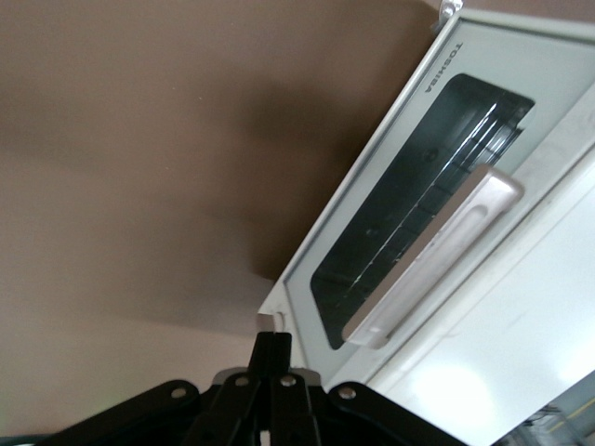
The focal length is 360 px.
Checking: how far is the silver bar handle from my camera right now?
Answer: Approx. 20.3 centimeters
Let me know the length of the silver bar handle.
Answer: Approx. 13.3 centimeters
What is the distance between the camera and the oven door?
Answer: Approx. 32.6 centimeters
Any idea how far the silver bar handle at (437, 261) is from the oven door at (372, 199)?
Answer: Approx. 13.2 centimeters
